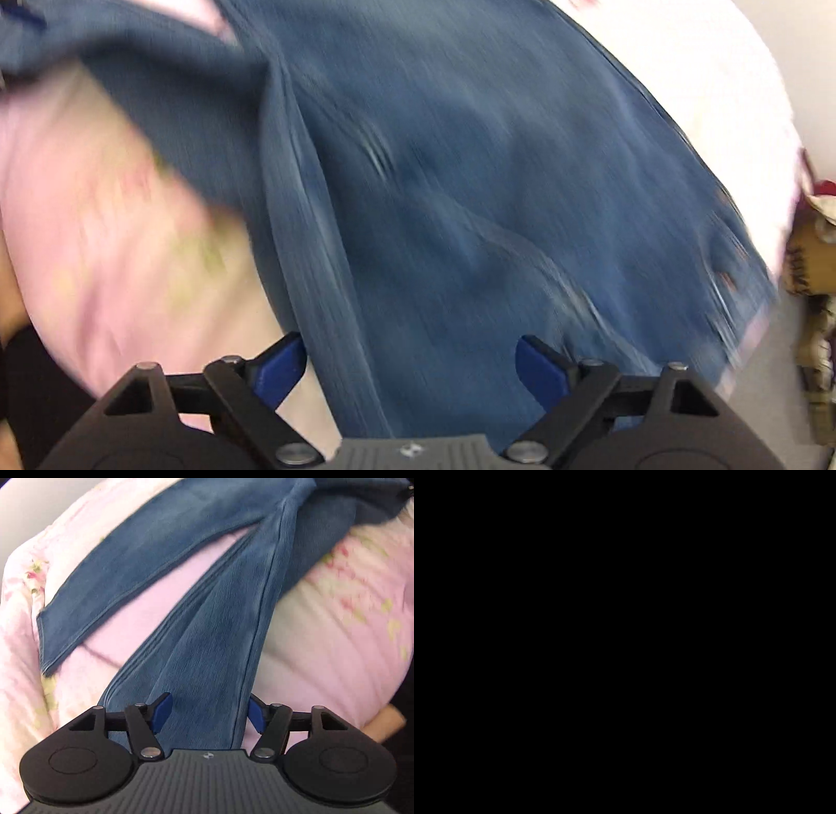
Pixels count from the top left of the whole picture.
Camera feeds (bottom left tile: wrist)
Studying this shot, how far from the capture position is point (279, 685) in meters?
0.17

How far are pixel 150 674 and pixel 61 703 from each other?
215 millimetres

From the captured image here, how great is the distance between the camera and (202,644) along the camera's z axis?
0.16 m

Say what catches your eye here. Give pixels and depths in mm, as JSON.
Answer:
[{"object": "pink floral bedspread", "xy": [336, 612], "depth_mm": 163}]

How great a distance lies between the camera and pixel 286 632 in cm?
17.9

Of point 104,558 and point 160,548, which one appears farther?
point 104,558

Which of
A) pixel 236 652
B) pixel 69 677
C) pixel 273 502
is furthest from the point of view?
pixel 69 677

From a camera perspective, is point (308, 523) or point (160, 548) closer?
point (308, 523)

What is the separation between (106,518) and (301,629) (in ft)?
1.61

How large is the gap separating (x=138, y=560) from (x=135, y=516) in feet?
0.48

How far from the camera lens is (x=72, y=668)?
257 millimetres

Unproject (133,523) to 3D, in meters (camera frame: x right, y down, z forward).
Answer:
(-0.142, -0.239, 0.294)

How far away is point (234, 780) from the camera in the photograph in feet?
0.16

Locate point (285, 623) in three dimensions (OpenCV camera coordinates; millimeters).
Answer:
(76, -26, 181)

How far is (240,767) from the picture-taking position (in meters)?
0.05

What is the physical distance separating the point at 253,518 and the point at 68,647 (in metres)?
0.35

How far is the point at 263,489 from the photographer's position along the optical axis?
0.23 meters

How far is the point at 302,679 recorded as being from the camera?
0.546ft
